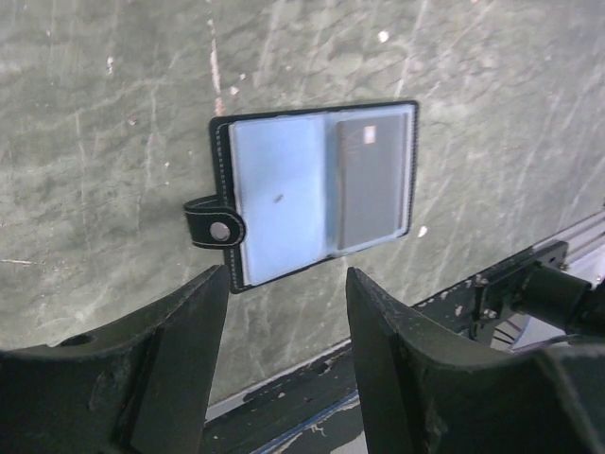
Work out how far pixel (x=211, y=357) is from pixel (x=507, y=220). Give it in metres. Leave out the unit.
0.378
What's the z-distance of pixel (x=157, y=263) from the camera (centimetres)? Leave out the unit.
19.8
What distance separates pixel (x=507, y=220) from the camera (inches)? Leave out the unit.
15.8
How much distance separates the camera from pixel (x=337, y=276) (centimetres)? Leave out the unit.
27.8
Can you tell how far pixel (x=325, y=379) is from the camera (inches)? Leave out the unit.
12.0
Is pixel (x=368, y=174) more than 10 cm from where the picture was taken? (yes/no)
yes
